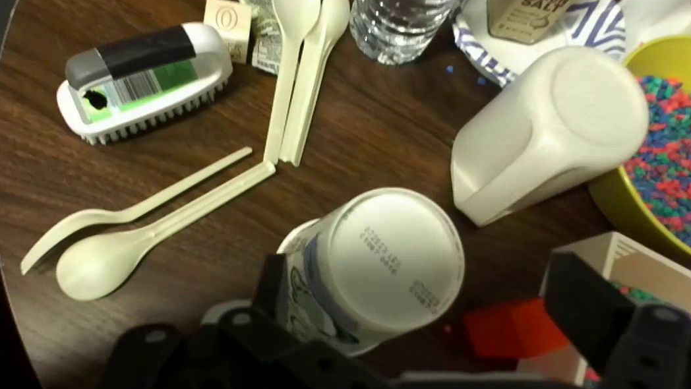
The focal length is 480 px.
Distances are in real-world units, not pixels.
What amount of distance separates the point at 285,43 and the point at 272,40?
1.0 centimetres

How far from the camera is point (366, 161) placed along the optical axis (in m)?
0.350

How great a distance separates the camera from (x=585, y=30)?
40.1cm

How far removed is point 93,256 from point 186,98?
0.111 m

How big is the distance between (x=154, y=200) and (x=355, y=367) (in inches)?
9.79

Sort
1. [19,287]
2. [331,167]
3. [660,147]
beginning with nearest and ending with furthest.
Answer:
[19,287] → [331,167] → [660,147]

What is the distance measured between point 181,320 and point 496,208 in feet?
0.693

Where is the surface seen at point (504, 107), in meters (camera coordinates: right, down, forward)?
(0.095, -0.052, 0.294)

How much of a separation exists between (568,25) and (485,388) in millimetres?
392

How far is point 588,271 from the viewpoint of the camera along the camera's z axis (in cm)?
14.0

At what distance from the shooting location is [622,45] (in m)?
0.391

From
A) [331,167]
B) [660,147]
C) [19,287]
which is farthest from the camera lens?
[660,147]

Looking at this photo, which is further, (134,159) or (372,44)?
(372,44)

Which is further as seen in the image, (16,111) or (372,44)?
(372,44)

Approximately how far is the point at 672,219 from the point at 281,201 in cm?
30.8

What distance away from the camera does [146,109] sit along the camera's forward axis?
0.973 ft

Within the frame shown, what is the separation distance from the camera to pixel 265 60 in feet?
1.137

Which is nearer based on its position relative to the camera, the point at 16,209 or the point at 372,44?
the point at 16,209

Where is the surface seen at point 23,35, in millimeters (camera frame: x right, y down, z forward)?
(-211, -104, 313)

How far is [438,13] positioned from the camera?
325mm

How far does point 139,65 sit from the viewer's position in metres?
0.267

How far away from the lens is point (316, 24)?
36.4cm

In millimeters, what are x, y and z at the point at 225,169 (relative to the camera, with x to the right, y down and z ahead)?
(-81, -17, 324)
